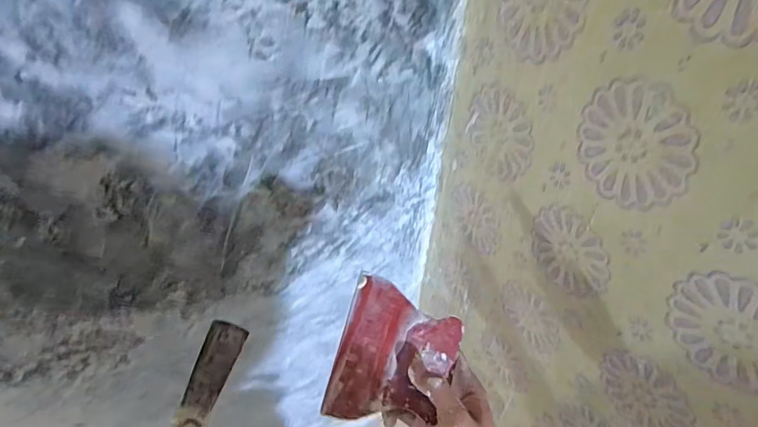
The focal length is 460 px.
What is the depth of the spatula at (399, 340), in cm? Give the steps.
Opposite edges: (384, 278), (340, 420)
Physical span ~ 12.9 cm
Apparent span = sqrt((384 - 340)**2 + (420 - 278)**2) = 149 px
Distance from the camera = focal length * physical span / apparent span = 460 * 12.9 / 149 = 39.8 cm
